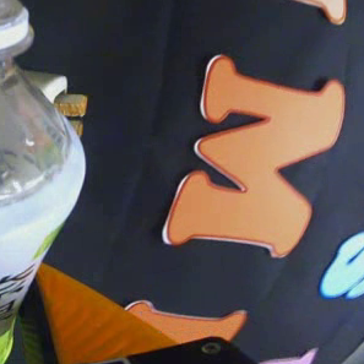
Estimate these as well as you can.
<question>Please give distance of the point at [22, 248] from the point at [16, 146]. Report lengths in mm.</question>
<answer>Approx. 26 mm</answer>
<question>I need to know which of the point at [124, 166] and the point at [22, 248] is farther from the camera.</question>
<answer>The point at [124, 166]</answer>
<question>The point at [197, 208] — depth, in mm?</question>
<answer>Approx. 701 mm</answer>
<question>For my depth test, please say which of the point at [0, 216] and the point at [288, 91] is the farther object.</question>
<answer>The point at [288, 91]</answer>
<question>Check: the point at [175, 70] nearer than 1000 mm to camera? (yes/no)</question>
<answer>Yes</answer>
